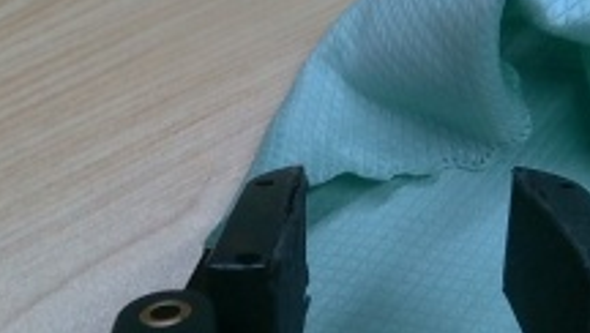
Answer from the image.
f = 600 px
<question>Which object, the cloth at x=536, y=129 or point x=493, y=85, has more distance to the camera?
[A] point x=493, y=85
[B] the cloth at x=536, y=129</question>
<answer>B</answer>
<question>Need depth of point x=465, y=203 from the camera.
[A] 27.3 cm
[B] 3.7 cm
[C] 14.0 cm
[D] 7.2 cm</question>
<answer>C</answer>
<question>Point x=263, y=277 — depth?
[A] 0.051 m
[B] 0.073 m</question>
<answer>B</answer>
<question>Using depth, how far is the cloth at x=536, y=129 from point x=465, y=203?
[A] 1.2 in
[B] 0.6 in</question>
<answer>A</answer>
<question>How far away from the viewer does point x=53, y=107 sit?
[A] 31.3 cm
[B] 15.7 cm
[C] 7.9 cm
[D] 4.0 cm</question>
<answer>B</answer>
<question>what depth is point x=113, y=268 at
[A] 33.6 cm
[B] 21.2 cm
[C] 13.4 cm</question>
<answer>C</answer>
